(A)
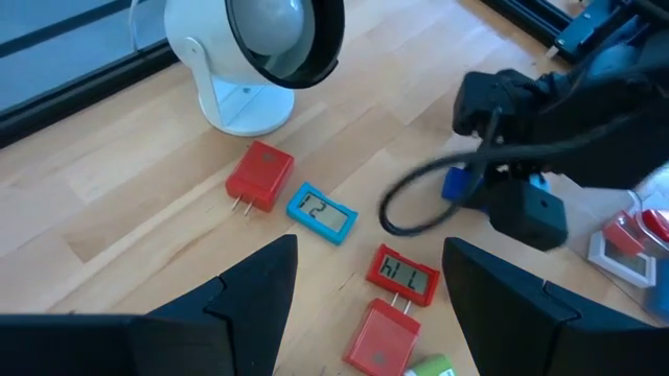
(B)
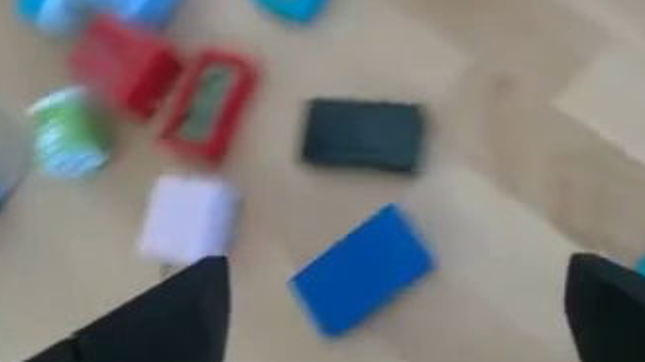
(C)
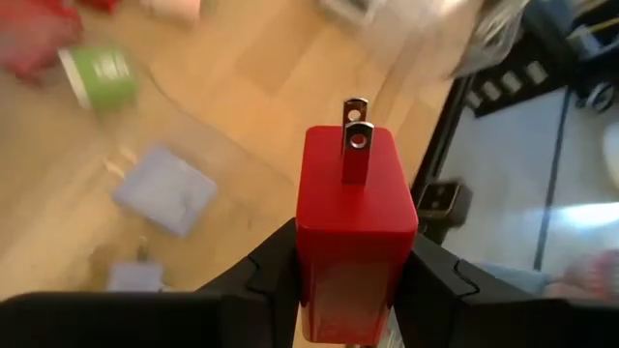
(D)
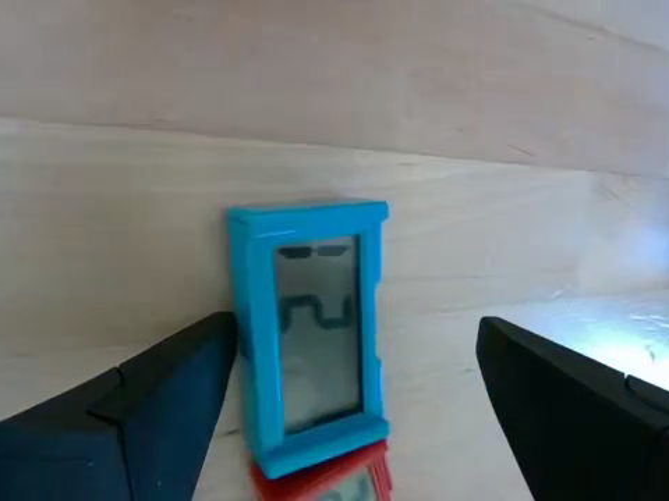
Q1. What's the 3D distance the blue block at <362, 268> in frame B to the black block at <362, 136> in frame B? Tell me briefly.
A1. Looks like 0.066 m.

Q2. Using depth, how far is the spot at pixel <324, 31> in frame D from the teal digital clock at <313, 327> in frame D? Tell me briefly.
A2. Best guess: 0.064 m.

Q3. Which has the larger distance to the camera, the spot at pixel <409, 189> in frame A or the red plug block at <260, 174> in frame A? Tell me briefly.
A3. The spot at pixel <409, 189> in frame A is further.

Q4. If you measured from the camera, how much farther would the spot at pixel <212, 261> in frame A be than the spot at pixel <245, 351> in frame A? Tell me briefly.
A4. Something like 0.237 m.

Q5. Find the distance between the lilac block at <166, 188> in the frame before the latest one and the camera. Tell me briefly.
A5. Approximately 0.218 m.

